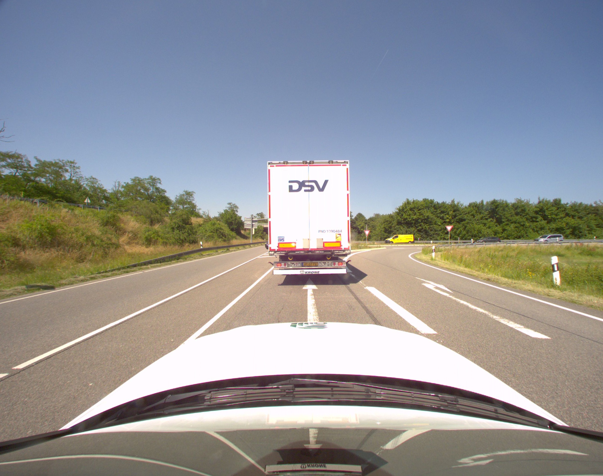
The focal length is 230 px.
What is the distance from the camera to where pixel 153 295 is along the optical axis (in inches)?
247

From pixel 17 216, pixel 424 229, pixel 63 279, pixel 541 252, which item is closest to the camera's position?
pixel 63 279

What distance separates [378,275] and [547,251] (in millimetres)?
36432

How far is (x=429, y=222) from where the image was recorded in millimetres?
49835

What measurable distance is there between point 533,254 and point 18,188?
62196mm

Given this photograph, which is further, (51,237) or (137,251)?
(137,251)

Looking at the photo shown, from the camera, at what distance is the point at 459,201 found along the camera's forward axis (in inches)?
2167

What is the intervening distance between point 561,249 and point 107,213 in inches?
2179

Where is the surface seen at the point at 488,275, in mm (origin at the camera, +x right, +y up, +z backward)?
(7548, -1563, -9310)

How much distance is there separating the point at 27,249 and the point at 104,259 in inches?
128

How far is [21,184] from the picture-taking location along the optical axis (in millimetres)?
25967

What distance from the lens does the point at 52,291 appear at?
7.04 m

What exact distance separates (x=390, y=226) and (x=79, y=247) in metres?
52.8

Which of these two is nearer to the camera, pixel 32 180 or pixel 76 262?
pixel 76 262

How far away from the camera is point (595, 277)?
8842mm

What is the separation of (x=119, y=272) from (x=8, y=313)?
19.1ft

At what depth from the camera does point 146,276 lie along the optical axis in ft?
32.3

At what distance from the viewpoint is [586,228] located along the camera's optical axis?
49.2m

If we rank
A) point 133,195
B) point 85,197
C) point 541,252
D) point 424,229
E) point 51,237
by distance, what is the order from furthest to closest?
point 133,195 > point 424,229 > point 85,197 > point 541,252 > point 51,237

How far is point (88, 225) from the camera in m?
18.7

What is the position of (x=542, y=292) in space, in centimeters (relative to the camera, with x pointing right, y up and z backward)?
(654, -153, -622)

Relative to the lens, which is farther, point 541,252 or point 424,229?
point 424,229

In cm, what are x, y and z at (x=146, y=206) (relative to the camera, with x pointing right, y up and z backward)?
(-2006, 380, -2849)
